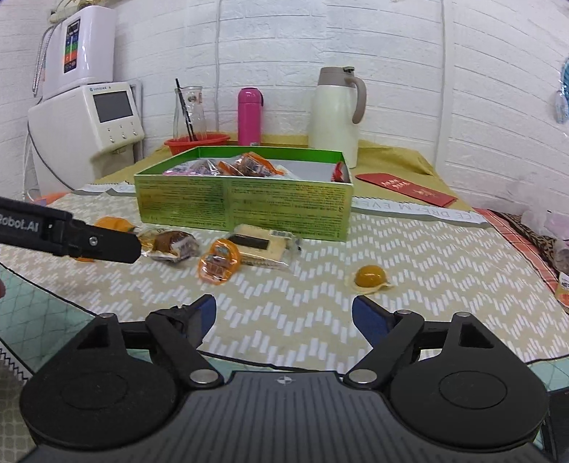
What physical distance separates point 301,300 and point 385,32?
77.2 cm

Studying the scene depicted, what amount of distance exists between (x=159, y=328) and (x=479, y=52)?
0.973 metres

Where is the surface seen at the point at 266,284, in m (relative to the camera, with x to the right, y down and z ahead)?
(-0.017, 0.048, 0.245)

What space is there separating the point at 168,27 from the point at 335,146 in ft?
2.316

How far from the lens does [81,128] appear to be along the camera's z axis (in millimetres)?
601

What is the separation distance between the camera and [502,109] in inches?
22.98

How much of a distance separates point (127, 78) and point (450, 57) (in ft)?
3.558

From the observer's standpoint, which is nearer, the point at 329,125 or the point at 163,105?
the point at 329,125

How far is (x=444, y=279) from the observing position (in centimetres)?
24.9

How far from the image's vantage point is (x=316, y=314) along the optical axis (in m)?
0.211

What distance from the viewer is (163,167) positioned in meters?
0.391

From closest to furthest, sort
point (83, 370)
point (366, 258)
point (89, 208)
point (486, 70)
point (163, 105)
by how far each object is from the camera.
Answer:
point (83, 370) → point (366, 258) → point (89, 208) → point (486, 70) → point (163, 105)

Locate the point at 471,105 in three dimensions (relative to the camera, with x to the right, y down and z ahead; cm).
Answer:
(56.8, -38.2, 61.2)

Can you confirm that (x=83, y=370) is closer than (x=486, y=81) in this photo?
Yes

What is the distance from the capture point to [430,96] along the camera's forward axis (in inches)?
25.16

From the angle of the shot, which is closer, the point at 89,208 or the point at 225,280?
the point at 225,280

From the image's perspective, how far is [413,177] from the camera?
0.636 meters

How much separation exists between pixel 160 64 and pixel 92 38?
27.8 cm

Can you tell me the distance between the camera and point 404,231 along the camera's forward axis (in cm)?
34.6

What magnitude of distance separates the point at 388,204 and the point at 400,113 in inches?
16.60

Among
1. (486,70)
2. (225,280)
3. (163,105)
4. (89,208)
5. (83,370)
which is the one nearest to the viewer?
(83,370)

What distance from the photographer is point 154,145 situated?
856 mm

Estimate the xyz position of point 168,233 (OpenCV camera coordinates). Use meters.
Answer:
(-0.122, 0.002, 0.267)
